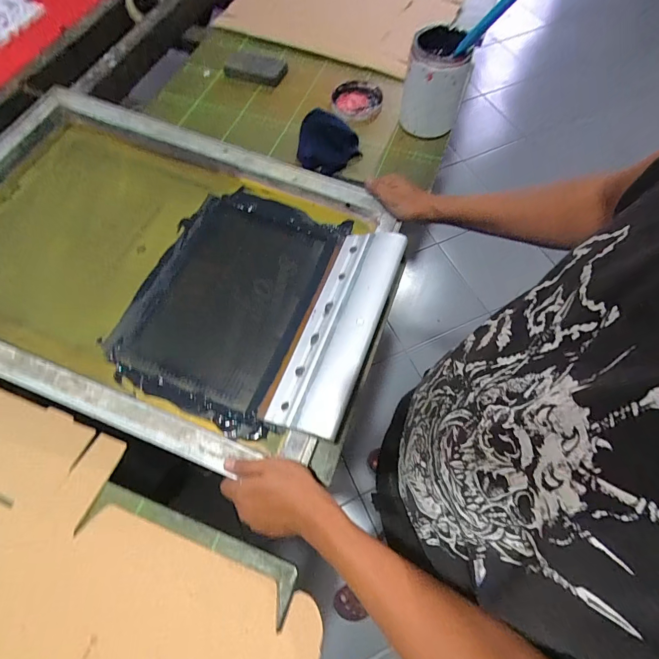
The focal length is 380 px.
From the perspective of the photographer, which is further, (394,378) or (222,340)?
(394,378)

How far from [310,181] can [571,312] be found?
18.90 inches

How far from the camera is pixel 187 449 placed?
17.56 inches

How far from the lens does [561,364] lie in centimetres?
24.0

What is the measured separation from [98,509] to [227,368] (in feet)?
0.71

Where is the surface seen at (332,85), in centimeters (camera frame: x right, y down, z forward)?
(0.5, -48.0, 74.7)

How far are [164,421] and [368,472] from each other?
985 mm

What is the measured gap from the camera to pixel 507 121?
7.044 feet

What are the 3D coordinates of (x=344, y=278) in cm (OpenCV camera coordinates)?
(2.1, -7.3, 53.7)

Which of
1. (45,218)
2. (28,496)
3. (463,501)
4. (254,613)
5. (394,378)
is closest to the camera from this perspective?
(463,501)

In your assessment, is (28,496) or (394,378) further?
(394,378)

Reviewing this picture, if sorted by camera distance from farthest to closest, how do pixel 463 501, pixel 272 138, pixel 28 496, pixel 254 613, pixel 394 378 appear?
pixel 394 378 → pixel 272 138 → pixel 28 496 → pixel 254 613 → pixel 463 501

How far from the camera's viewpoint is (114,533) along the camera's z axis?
43.3 centimetres

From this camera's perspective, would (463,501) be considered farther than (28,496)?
No

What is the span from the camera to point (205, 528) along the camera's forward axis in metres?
0.44

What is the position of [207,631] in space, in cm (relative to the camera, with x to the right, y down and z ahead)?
(-12.6, 31.3, 39.4)

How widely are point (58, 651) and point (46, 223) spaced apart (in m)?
0.56

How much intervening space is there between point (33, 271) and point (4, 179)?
0.545 feet

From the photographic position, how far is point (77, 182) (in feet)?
2.03

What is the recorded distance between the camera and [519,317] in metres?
0.31

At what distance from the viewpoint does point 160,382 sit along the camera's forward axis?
19.64 inches

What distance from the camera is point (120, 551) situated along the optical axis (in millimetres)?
424

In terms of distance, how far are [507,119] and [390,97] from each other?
1.81 meters
